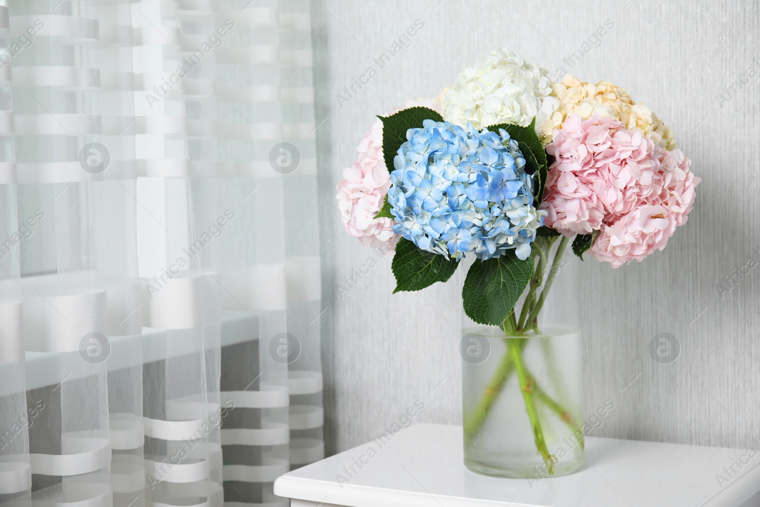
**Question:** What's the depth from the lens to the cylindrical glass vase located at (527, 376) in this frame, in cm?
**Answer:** Roughly 140.2 centimetres

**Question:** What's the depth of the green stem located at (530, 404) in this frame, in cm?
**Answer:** Roughly 140.3 centimetres

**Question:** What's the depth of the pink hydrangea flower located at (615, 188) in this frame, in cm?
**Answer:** Roughly 131.0 centimetres

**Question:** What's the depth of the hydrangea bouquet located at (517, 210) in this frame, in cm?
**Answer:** Roughly 128.3 centimetres

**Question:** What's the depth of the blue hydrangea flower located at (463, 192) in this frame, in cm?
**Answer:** Roughly 126.7 centimetres

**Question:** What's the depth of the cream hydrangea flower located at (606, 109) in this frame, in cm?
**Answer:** Roughly 135.5 centimetres

